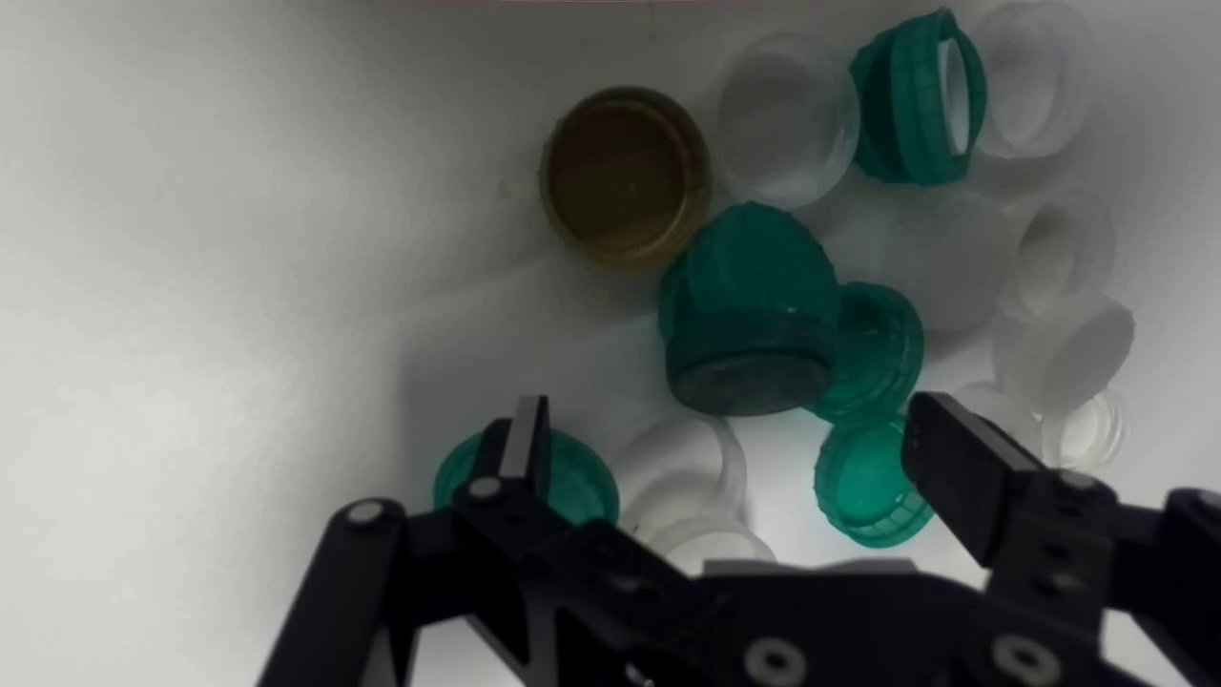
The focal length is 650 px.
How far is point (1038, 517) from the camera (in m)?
0.101
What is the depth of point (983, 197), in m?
0.186
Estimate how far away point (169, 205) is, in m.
0.131
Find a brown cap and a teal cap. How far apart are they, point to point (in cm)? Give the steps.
Brown cap: at (626, 176), depth ≈ 15.3 cm
Teal cap: at (867, 481), depth ≈ 19.6 cm
Difference across the image ≈ 11.0 cm
Depth difference = 19.6 - 15.3 = 4.3 cm
Distance = √(difference across the image² + depth difference²) = √(11.0² + 4.3²) = 11.8 cm
